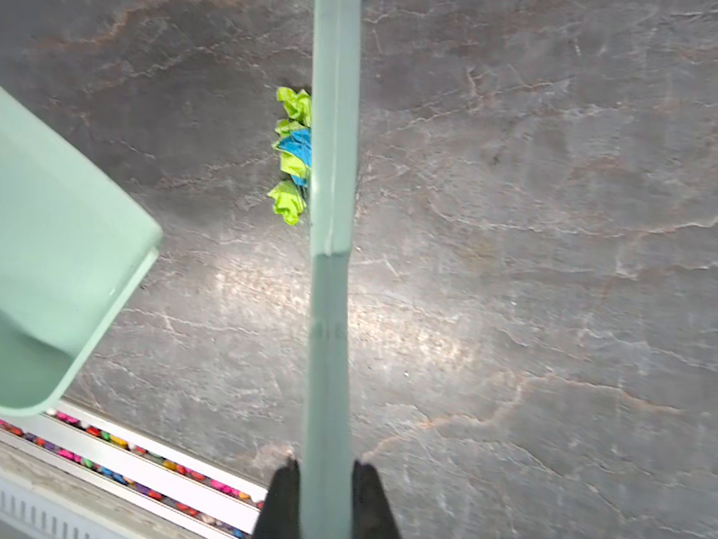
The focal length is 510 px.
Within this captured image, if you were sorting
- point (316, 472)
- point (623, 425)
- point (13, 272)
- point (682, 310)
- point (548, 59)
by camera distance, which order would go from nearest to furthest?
point (316, 472) → point (13, 272) → point (548, 59) → point (682, 310) → point (623, 425)

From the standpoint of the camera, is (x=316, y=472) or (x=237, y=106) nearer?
(x=316, y=472)

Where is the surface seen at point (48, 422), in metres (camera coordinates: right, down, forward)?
(-0.253, 0.114, 0.412)

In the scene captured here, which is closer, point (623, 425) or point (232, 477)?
point (623, 425)

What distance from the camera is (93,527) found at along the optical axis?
424 mm

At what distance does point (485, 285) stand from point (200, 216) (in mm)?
183

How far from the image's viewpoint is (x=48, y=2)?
1.019ft

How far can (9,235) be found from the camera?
0.225 m

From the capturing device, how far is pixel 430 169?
0.288 metres

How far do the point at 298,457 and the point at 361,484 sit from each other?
286mm

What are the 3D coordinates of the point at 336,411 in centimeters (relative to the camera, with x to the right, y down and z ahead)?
(-0.4, 2.3, 9.3)

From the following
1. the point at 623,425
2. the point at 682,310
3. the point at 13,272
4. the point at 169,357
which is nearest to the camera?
the point at 13,272

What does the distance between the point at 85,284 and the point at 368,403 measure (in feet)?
0.611

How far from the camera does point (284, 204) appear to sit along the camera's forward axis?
0.309 m

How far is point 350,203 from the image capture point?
110mm

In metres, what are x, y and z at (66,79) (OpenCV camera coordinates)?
(-0.201, -0.122, 0.323)

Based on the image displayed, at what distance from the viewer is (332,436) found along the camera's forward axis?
90 mm

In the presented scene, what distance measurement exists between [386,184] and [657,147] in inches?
5.39

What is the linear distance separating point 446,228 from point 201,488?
10.24 inches

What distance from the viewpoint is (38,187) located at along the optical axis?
0.669ft

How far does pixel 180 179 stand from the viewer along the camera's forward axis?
0.324m

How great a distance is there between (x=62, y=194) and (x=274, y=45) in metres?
0.148

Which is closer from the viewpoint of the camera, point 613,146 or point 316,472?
point 316,472
